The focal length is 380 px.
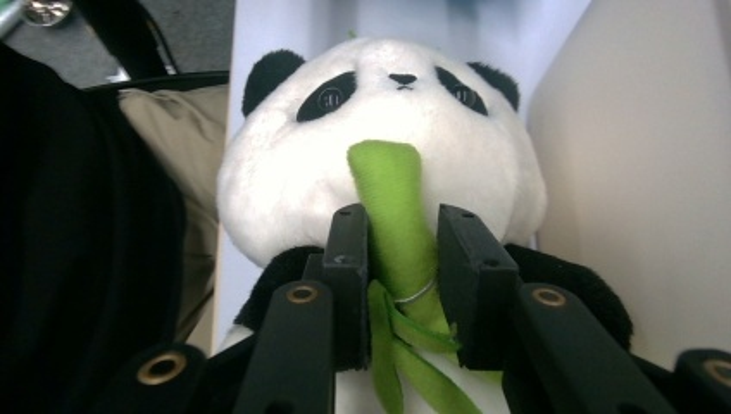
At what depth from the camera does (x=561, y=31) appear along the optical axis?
0.845 feet

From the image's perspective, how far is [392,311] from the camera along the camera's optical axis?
95 mm

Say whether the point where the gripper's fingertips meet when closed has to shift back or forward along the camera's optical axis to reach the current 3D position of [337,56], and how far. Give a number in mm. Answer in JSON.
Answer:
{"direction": "forward", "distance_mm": 37}

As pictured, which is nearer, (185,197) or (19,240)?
(19,240)

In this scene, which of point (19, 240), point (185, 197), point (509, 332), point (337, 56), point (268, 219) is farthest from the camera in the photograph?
point (185, 197)

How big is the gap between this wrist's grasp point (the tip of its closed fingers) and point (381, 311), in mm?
27

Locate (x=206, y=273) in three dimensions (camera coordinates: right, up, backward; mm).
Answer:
(-148, -62, -348)

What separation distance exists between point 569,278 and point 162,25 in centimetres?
130.8

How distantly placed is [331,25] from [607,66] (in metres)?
0.185

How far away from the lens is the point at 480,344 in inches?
3.02

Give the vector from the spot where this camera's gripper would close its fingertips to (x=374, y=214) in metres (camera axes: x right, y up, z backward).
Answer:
(-0.006, 0.005, 0.016)

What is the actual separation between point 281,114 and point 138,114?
10.64 inches

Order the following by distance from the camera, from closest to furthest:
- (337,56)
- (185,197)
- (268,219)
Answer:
(268,219), (337,56), (185,197)

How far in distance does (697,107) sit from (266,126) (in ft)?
0.444

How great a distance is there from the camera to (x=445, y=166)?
117 mm

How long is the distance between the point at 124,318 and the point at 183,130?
0.168 meters

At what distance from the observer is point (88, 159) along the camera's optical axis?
279 mm

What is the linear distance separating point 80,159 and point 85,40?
43.62 inches

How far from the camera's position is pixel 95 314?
0.264 metres

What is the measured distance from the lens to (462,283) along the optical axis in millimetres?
80

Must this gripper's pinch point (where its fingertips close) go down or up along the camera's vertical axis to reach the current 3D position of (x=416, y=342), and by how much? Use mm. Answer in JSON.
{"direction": "down", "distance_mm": 26}

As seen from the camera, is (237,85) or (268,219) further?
(237,85)

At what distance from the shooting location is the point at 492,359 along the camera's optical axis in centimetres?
7.8

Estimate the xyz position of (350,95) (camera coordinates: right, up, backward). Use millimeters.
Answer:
(-5, 40, -135)

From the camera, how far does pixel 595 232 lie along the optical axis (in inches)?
5.97

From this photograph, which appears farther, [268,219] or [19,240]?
[19,240]

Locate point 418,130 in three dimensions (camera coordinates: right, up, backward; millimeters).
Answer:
(18, 26, -126)
